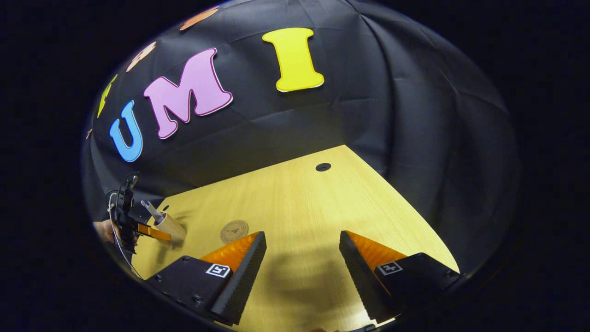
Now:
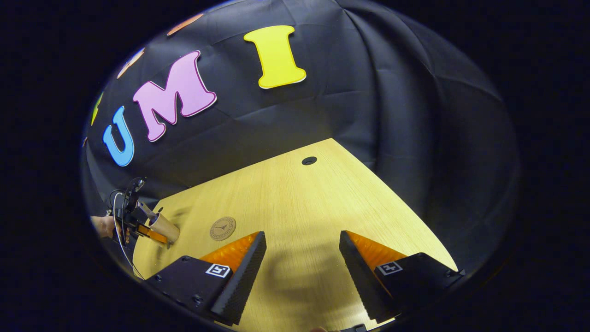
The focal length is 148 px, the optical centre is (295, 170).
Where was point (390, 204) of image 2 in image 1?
[403, 213]
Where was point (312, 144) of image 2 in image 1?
[326, 150]
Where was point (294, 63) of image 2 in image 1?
[313, 68]
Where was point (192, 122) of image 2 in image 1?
[206, 121]
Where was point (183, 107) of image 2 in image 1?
[197, 105]
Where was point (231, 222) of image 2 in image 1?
[244, 226]
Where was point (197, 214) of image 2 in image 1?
[206, 214]
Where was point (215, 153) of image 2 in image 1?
[227, 154]
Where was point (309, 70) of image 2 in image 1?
[327, 75]
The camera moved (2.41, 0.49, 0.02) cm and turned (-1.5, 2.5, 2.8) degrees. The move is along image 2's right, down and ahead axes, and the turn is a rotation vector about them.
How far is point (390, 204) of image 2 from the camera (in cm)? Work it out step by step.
In image 1: (403, 213)
Lens distortion: too large to triangulate
Depth by eye ≈ 24.0 cm
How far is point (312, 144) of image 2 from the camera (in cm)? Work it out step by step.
In image 1: (326, 150)
Lens distortion: small
Without the rotation = (326, 150) rotated by (1.5, -2.5, -2.8) degrees = (318, 145)
Parallax in x = 318 - 312 = 6 px, too small to triangulate
Depth by eye ≈ 57.8 cm
